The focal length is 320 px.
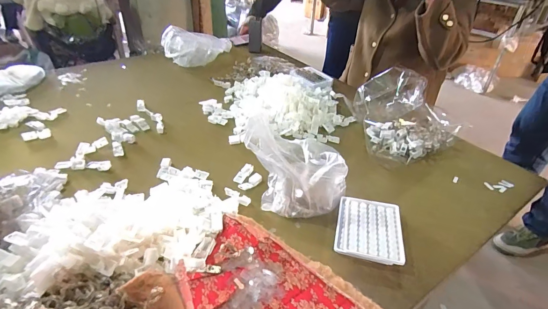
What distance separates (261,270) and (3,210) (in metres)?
0.404

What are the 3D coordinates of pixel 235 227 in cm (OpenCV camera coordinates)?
(-6.3, 11.8, 51.3)

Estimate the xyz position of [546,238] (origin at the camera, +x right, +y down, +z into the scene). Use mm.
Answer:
(1148, 354, 1334)

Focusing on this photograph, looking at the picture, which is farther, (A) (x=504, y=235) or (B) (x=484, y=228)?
(A) (x=504, y=235)

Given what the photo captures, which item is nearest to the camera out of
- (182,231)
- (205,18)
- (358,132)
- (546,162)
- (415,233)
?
(182,231)

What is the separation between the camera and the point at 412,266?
0.502 m

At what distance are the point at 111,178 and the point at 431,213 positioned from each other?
63.3cm

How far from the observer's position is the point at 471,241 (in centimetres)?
55.3

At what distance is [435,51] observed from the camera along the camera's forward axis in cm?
97.4

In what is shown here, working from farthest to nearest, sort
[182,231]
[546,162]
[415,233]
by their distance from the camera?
[546,162]
[415,233]
[182,231]

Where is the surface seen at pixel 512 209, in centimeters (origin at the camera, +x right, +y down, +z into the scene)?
(48.0, 11.0, 63.6)

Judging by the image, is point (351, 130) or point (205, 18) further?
point (205, 18)

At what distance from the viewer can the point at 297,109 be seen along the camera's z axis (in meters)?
0.833

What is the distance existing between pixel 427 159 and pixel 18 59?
257.7 centimetres

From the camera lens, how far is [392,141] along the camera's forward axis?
0.767 meters

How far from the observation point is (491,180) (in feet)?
2.269

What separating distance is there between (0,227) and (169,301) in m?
0.284

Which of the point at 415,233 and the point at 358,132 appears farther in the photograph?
the point at 358,132

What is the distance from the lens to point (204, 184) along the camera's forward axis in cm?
62.5

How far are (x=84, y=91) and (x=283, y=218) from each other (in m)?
0.770

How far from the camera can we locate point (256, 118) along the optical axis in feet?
1.658

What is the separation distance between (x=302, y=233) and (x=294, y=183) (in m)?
0.091

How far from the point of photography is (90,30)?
6.411ft
